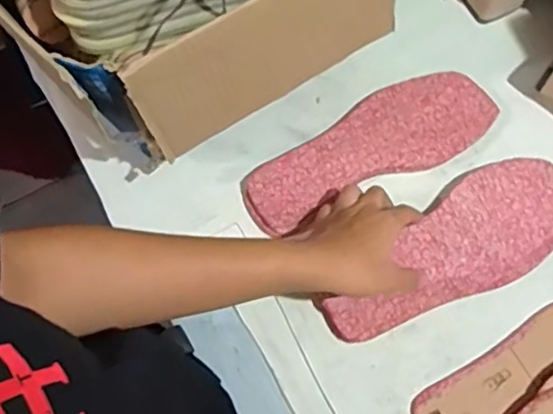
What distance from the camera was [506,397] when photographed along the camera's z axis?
55.1 cm

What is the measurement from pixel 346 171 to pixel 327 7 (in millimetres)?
157

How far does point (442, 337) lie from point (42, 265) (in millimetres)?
352

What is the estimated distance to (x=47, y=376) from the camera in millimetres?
228

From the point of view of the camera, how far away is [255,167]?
0.608 m

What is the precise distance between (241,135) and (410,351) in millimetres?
245

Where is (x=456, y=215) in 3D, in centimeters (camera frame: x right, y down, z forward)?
(16.0, 0.7, 58.5)

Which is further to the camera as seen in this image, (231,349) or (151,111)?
(231,349)

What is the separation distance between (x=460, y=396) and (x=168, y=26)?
1.260 ft

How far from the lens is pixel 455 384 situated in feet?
1.844

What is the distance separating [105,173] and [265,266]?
0.217m

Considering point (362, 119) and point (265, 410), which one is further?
point (362, 119)

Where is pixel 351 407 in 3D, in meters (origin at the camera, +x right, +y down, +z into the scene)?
(0.063, 0.168, 0.555)

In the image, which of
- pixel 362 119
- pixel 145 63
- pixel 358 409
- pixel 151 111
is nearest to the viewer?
pixel 145 63

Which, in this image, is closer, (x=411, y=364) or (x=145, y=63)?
(x=145, y=63)

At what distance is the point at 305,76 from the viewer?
55.8cm

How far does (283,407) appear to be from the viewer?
55.6 cm

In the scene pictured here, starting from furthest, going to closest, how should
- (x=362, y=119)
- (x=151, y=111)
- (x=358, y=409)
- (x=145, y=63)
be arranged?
(x=362, y=119)
(x=358, y=409)
(x=151, y=111)
(x=145, y=63)

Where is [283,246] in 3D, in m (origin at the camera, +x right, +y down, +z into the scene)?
(0.005, 0.028, 0.461)

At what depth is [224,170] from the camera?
0.606m

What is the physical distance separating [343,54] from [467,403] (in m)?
0.311

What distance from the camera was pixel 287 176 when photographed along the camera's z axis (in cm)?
59.0

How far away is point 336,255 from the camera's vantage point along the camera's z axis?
0.476 meters
